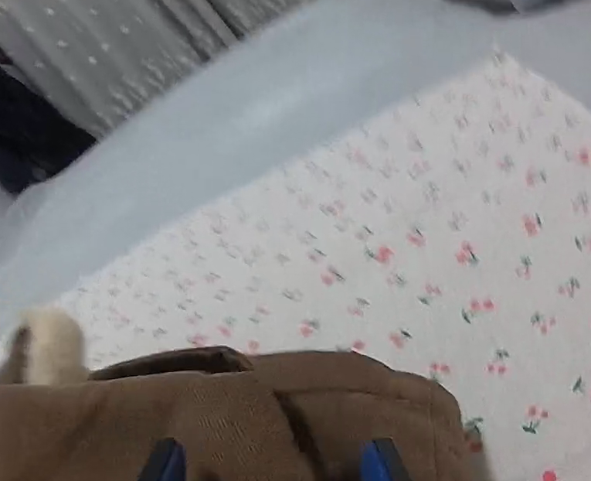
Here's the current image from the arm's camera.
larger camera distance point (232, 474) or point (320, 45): point (320, 45)
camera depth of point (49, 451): 135 millimeters
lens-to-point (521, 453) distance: 145 millimeters
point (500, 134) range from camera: 283 millimeters
